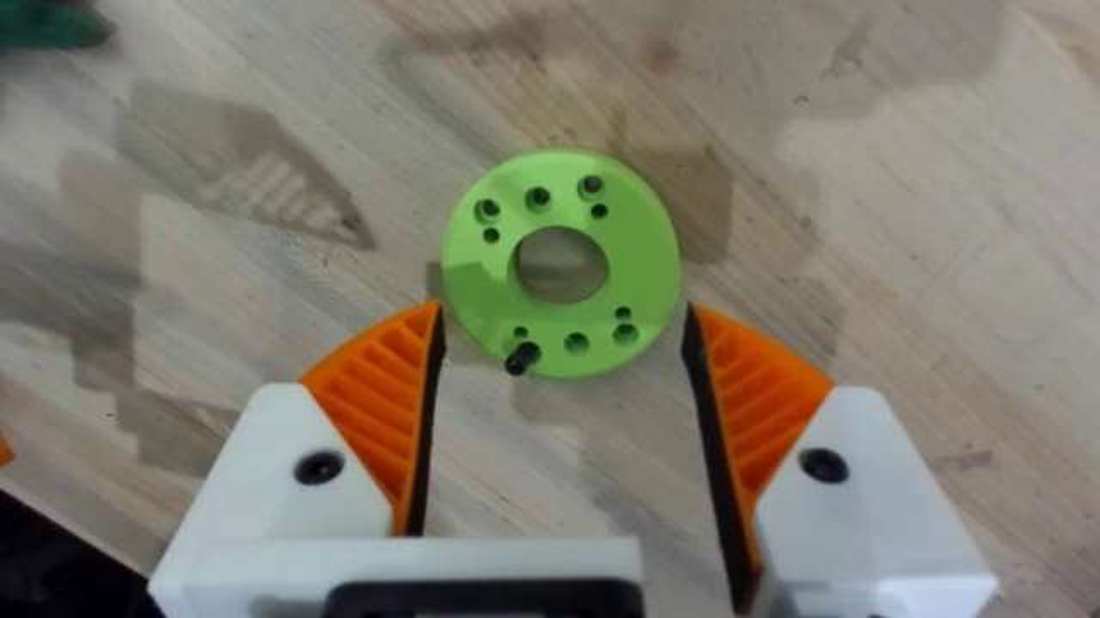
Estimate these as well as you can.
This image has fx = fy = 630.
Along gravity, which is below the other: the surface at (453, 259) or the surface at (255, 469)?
The surface at (453, 259)
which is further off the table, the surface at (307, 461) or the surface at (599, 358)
The surface at (307, 461)
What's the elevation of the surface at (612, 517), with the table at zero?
Approximately 0.0 centimeters
